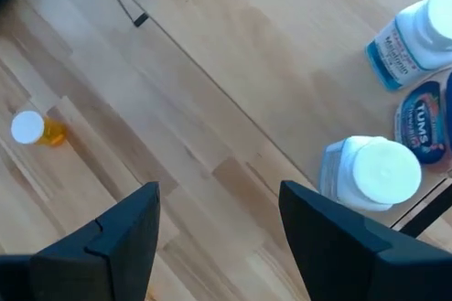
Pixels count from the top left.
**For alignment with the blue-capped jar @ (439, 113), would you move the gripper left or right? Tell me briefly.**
Hmm, right.

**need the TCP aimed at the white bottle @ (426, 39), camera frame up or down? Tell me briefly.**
Shift up, then it points at the white bottle @ (426, 39).

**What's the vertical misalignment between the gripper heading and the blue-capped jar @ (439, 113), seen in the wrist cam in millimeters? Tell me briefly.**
6 millimetres up in the wrist view.

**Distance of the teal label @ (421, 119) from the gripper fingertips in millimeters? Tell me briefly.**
It measures 190 millimetres.

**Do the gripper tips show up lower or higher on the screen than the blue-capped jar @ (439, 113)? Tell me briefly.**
In the image, the gripper tips appear lower than the blue-capped jar @ (439, 113).

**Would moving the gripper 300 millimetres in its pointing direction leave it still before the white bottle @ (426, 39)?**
no

